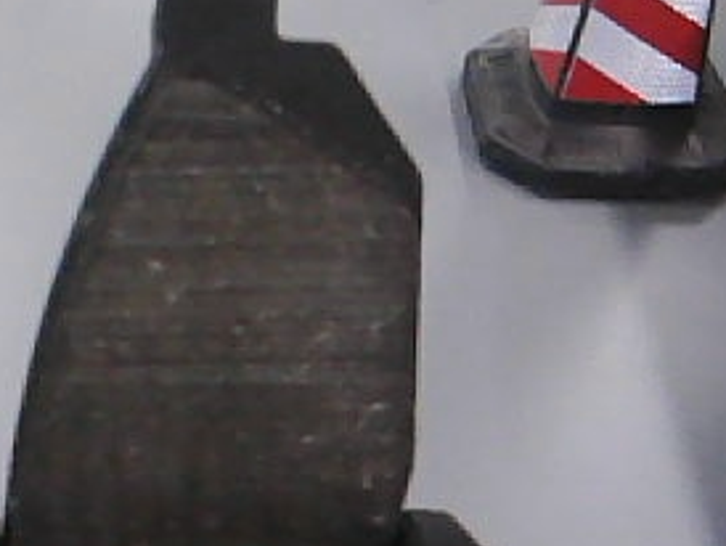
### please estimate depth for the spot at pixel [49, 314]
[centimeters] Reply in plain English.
Roughly 15.4 centimeters from the viewpoint.

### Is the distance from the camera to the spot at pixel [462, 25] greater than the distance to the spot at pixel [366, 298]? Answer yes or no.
Yes.

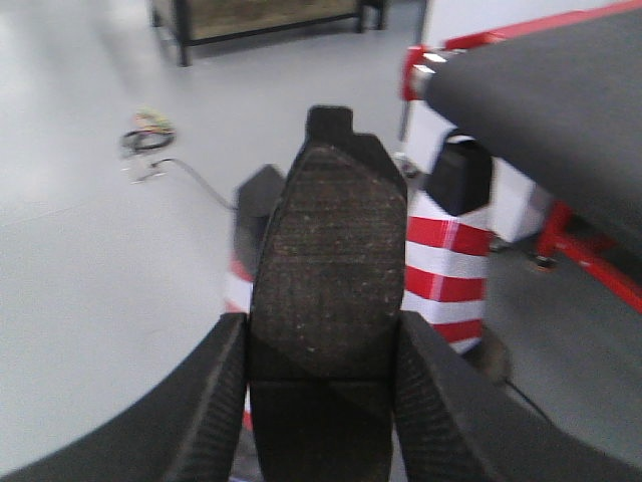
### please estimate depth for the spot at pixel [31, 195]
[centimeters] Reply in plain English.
Roughly 176.4 centimeters from the viewpoint.

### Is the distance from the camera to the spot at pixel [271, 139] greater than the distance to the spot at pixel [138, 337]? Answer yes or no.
Yes.

